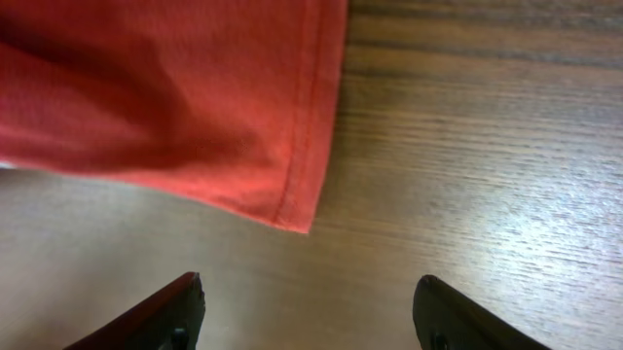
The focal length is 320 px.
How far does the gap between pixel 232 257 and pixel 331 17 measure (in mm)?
127

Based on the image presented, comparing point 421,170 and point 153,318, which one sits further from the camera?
point 421,170

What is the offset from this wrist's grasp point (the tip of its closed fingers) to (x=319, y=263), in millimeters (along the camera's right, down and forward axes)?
(6, 10, 62)

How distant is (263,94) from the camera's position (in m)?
0.12

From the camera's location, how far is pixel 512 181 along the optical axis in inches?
4.53

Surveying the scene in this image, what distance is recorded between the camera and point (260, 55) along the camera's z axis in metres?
0.11

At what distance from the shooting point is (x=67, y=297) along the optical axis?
237 millimetres

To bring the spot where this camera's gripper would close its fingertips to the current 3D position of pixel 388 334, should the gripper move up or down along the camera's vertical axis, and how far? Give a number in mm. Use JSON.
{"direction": "down", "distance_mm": 52}

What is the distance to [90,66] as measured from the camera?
0.12 metres

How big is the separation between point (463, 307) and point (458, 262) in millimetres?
74

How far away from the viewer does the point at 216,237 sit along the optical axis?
0.17 m

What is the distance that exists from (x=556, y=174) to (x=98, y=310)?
293 millimetres

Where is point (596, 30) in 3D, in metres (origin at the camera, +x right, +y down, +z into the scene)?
(0.082, -0.041, 0.090)

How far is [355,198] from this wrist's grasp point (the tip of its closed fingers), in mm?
51

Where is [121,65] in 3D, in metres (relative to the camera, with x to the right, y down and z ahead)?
(-0.073, -0.043, 0.123)

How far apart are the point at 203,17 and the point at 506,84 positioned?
0.10 meters

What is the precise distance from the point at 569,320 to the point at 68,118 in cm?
22.3

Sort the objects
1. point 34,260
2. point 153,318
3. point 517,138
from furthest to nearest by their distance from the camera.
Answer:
point 34,260 → point 517,138 → point 153,318

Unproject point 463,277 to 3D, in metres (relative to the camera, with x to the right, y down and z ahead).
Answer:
(0.069, 0.046, 0.140)

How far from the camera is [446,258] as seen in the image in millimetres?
137

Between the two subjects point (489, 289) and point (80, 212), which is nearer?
point (489, 289)

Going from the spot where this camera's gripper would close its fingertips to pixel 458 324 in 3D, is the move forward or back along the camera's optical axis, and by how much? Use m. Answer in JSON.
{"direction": "back", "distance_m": 0.026}

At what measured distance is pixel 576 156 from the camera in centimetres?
10.6

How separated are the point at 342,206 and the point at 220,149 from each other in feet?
0.19

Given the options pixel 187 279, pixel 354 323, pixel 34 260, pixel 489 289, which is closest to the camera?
pixel 187 279

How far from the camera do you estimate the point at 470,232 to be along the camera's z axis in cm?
12.9

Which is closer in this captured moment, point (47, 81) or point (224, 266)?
point (47, 81)
